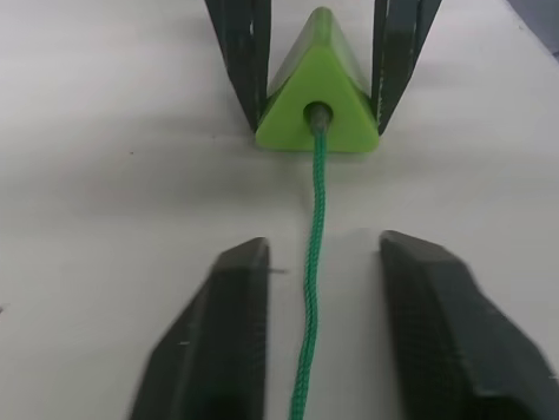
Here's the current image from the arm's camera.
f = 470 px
The camera is separated from the point at <168, 97> by 14.6 cm.
A straight line from the point at <398, 395> to the point at <379, 385> would be 0.4 cm long.
The range from the camera to the point at <164, 102> is 14.4 cm.
